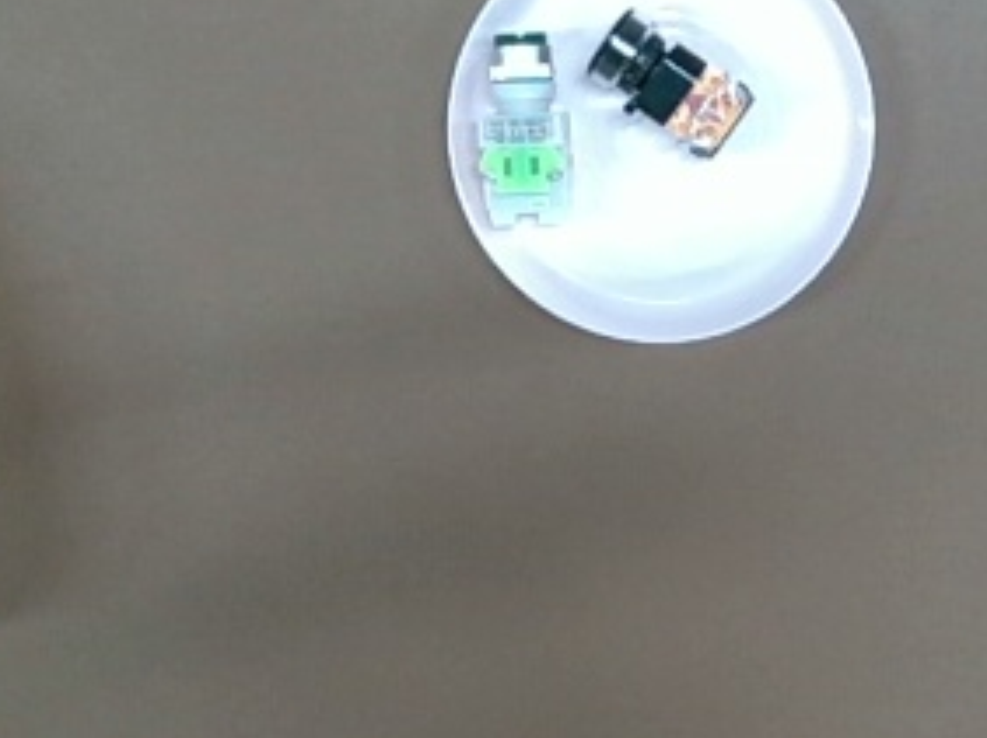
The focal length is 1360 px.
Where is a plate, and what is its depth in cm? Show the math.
Position in the image: (673, 250)
Opposite edges: (449, 127), (873, 127)
Size in pixels = 873 − 449 = 424 px
Actual size ≈ 18.4 cm
Depth = focal length × actual size ÷ size in pixels = 1360 × 18.4 ÷ 424 = 59.0 cm
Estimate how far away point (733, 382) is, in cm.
61.7
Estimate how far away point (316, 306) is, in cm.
62.6
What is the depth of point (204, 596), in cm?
65.6
